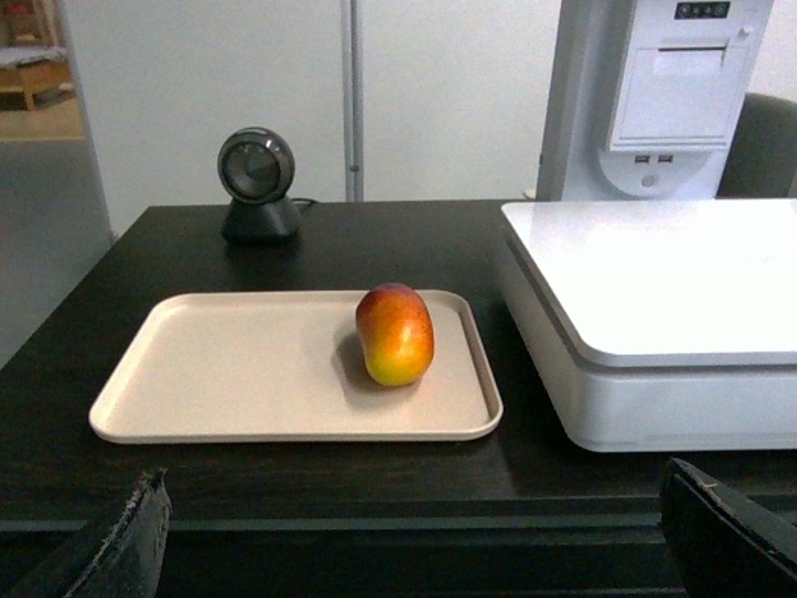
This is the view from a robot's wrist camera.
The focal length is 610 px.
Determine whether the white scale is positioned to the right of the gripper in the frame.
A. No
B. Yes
B
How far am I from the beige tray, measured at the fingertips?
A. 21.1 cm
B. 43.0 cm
B
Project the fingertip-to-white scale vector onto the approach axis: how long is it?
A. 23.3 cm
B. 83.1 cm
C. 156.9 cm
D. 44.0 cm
A
